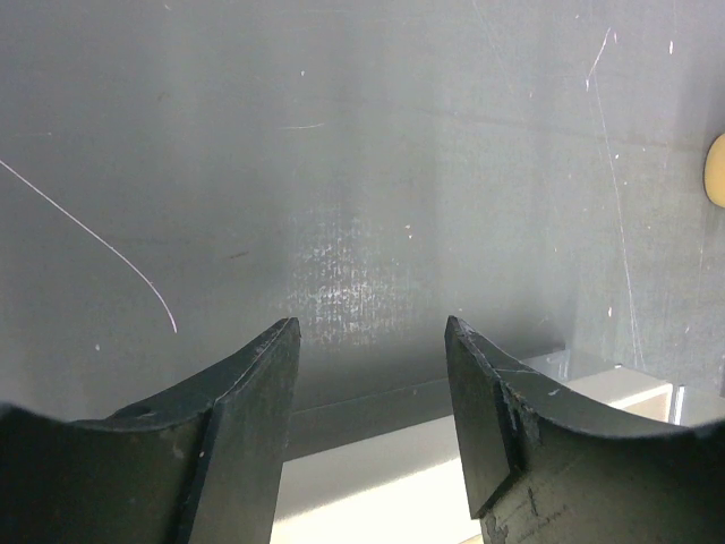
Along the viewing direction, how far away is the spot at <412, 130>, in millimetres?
roughly 212 millimetres
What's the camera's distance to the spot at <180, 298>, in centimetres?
roughly 17 centimetres
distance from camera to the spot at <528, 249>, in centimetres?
roughly 26 centimetres
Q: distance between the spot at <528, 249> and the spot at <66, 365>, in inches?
roughly 9 inches
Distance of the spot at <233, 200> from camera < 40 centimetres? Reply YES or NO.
YES
